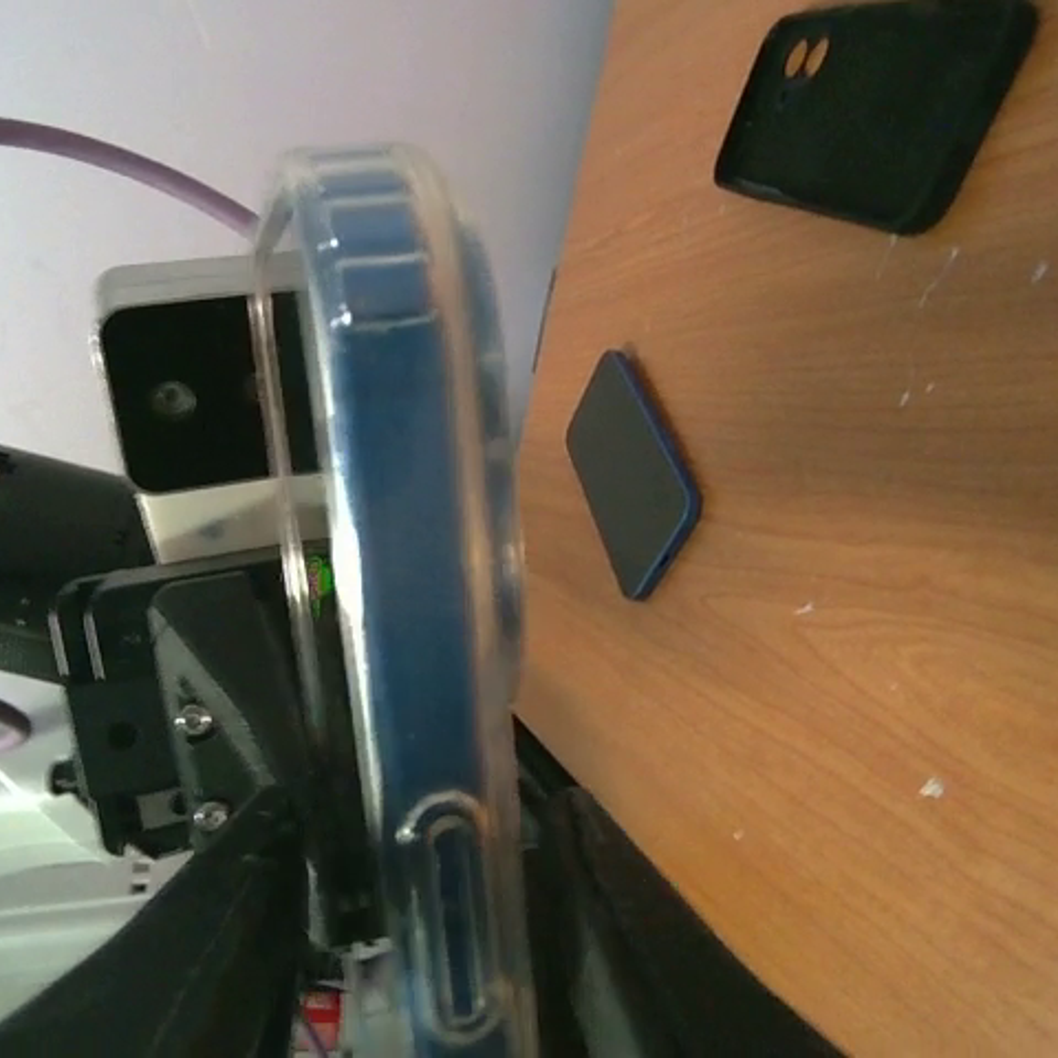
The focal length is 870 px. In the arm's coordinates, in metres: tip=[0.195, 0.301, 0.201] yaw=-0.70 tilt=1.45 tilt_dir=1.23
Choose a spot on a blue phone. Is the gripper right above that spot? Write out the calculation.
Blue phone: pixel (404, 552)
Spot straight below the gripper: right of the image
Gap right in the image ≈ 0.037 m, after correcting for the viewing angle (in raw pixels, the point is left of the landing spot)
Gap up in the image ≈ 0.006 m
Image right, in the arm's axes = (cos(yaw), sin(yaw)) = (cos(-0.70), sin(-0.70)) = (0.765, -0.644)
Image up, in the arm's axes = (-sin(yaw), cos(yaw)) = (0.644, 0.765)
Move = gap right · image right + gap up · image up = 0.037 · (0.765, -0.644) + 0.006 · (0.644, 0.765) = (0.032, -0.019) m
Target = tip + move = (0.195, 0.301) + (0.032, -0.019) = (0.227, 0.282) m
Distance to move = √(0.032² + (-0.019)²) = 0.037 m
Lined up (within 0.02 m)? 0.037 ≥ 0.02, so no
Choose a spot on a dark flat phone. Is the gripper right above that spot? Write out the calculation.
Dark flat phone: pixel (633, 468)
Spot straight below the gripper: right of the image
Gap right in the image ≈ -0.187 m
Gap up in the image ≈ 0.282 m
Image right, in the arm's axes = (cos(yaw), sin(yaw)) = (cos(-0.70), sin(-0.70)) = (0.765, -0.644)
Image up, in the arm's axes = (-sin(yaw), cos(yaw)) = (0.644, 0.765)
Move = gap right · image right + gap up · image up = -0.187 · (0.765, -0.644) + 0.282 · (0.644, 0.765) = (0.039, 0.336) m
Target = tip + move = (0.195, 0.301) + (0.039, 0.336) = (0.234, 0.637) m
Distance to move = √(0.039² + 0.336²) = 0.338 m
Lined up (within 0.02 m)? 0.338 ≥ 0.02, so no
